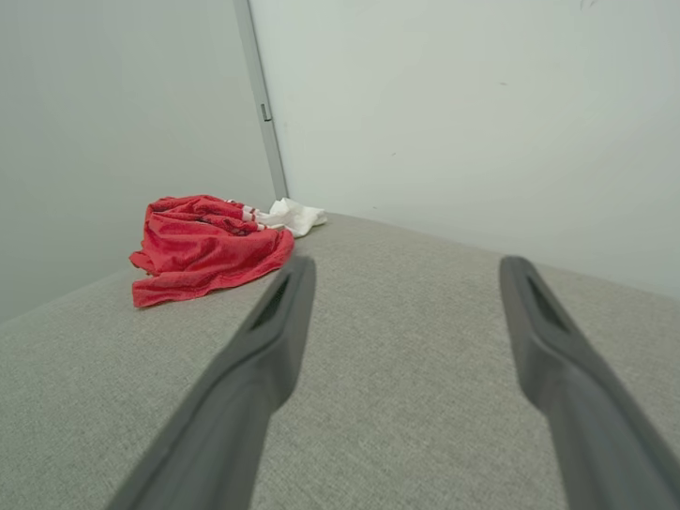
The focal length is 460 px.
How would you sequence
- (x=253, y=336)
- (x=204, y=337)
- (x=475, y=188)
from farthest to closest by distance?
(x=475, y=188) > (x=204, y=337) > (x=253, y=336)

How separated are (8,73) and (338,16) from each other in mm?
500

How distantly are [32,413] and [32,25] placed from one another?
619 millimetres

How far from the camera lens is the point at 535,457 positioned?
240 mm

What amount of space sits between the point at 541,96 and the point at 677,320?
1.096ft

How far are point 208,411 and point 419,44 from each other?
0.69 m

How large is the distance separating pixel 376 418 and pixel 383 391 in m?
0.02

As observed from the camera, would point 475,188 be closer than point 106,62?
Yes

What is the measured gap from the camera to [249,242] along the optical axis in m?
0.49

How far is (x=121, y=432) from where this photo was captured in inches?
12.66

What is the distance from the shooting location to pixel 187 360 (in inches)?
14.81

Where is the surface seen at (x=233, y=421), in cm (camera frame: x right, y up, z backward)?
(-1.6, -2.6, -7.4)

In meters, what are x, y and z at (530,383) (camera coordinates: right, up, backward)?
(0.035, -0.024, -0.082)

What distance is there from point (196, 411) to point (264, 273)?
0.41 meters

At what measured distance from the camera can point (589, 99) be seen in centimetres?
50.8

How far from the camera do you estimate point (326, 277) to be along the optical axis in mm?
468

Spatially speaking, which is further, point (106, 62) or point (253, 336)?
point (106, 62)

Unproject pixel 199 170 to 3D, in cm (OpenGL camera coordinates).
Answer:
(-27.1, 16.7, -93.2)

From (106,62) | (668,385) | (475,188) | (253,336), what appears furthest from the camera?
(106,62)

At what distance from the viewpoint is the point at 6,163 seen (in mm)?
736

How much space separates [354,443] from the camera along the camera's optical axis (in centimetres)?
27.3

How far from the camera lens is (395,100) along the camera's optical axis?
0.73 meters

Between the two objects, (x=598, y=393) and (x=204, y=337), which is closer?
(x=598, y=393)
